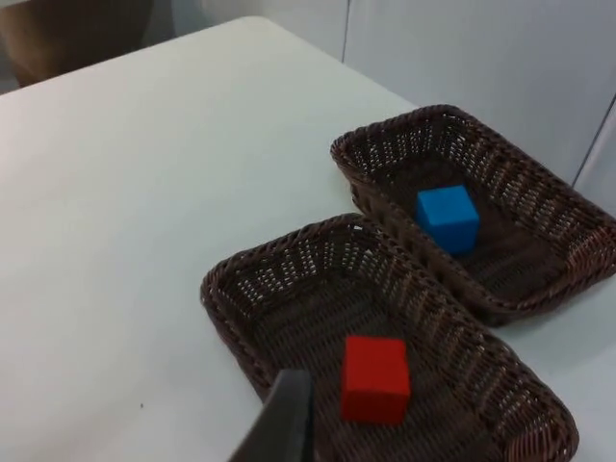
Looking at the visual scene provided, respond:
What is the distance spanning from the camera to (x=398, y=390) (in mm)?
448

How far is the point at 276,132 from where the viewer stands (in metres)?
0.788

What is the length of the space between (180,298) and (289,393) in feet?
1.623

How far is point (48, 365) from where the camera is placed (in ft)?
1.705

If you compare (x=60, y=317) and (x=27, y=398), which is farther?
(x=60, y=317)

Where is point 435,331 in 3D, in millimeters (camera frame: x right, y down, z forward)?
(114, 74, 521)

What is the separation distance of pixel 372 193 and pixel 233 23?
0.558 metres

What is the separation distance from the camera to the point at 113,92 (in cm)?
83.6

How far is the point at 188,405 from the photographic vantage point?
0.499m

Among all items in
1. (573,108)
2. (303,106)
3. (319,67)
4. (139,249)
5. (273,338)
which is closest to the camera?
(273,338)

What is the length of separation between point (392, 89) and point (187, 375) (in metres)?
0.539

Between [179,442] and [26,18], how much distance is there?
944mm

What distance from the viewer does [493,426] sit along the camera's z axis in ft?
1.584

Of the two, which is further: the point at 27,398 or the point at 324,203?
the point at 324,203

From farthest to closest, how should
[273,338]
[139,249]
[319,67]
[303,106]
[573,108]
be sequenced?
1. [319,67]
2. [303,106]
3. [573,108]
4. [139,249]
5. [273,338]

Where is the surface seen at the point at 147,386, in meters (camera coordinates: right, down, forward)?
(-0.137, 0.120, 0.510)

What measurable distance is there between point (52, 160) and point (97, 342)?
0.955ft

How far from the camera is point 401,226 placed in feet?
1.876

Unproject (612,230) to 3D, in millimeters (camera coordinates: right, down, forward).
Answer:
(300, -17, 580)

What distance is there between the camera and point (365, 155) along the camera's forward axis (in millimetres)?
677

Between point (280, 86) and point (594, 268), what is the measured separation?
0.515 m

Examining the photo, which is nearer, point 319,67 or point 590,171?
point 590,171

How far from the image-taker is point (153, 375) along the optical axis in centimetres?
51.7
